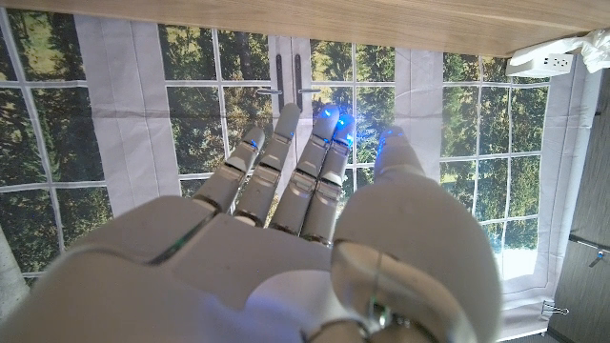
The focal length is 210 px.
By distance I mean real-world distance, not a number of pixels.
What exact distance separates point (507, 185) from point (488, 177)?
0.080 m

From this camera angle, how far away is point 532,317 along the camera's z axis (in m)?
0.788

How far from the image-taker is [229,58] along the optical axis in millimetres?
488

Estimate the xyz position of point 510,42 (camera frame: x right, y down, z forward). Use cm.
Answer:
(50.0, -31.3, 53.0)

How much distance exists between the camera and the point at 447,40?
0.519 m

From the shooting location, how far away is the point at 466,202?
0.665 meters

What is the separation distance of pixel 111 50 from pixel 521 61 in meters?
0.998

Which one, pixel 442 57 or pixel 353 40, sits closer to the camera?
pixel 353 40

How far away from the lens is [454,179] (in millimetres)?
647

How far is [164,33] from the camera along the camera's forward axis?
1.499 feet

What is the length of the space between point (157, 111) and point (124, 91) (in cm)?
7.1

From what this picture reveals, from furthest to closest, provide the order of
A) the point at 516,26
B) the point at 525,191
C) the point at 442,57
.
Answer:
1. the point at 525,191
2. the point at 442,57
3. the point at 516,26

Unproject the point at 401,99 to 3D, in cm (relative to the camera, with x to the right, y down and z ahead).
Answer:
(25.3, -20.0, 58.1)

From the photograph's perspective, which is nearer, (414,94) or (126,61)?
(126,61)

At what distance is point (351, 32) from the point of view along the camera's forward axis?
482mm

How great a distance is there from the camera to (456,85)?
0.607 meters

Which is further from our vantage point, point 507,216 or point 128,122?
point 507,216

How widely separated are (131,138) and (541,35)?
3.151 feet

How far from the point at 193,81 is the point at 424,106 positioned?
1.948 feet

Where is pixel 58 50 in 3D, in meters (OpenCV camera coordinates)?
(-0.504, -0.239, 0.432)

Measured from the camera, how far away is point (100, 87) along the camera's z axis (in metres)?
0.453

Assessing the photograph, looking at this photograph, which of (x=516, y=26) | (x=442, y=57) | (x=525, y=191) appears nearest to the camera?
(x=516, y=26)

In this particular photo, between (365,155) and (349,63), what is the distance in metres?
0.222
